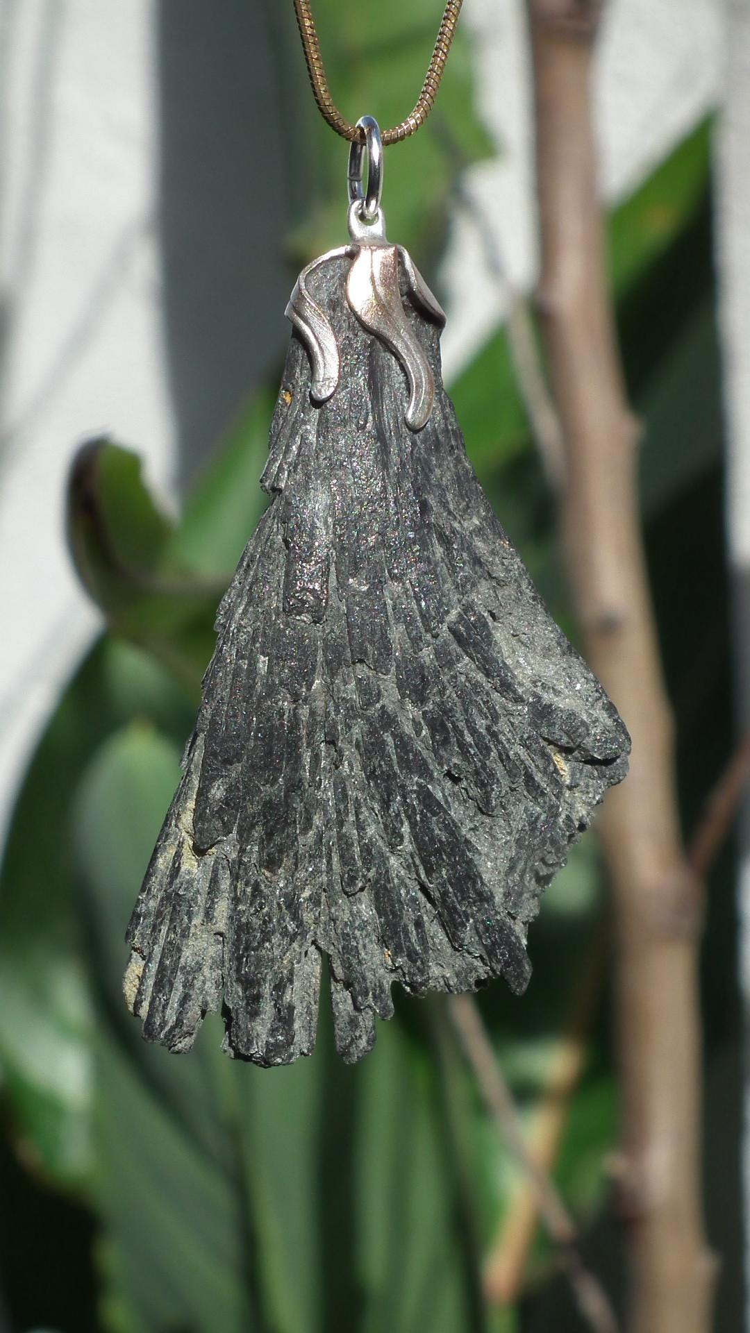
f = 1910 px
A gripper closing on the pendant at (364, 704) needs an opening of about 2.7 cm.
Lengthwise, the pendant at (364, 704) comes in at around 6.0 cm.
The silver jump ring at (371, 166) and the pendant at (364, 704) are 3.6 cm apart.
